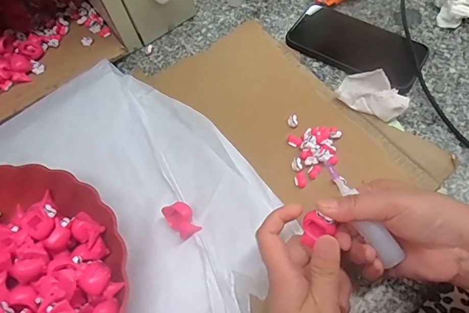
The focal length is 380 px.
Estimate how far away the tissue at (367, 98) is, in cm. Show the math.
Edge pixels: (348, 75), (402, 114)
Actual size ≈ 7.2 cm
Size in pixels = √((402 − 348)² + (114 − 75)²) = 67 px
Depth = focal length × actual size / size in pixels = 380 × 7.2 / 67 = 40.8 cm
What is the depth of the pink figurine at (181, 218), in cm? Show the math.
Edge pixels: (172, 203), (191, 236)
Actual size ≈ 3.4 cm
Size in pixels = √((191 − 172)² + (236 − 203)²) = 38 px
Depth = focal length × actual size / size in pixels = 380 × 3.4 / 38 = 34.0 cm
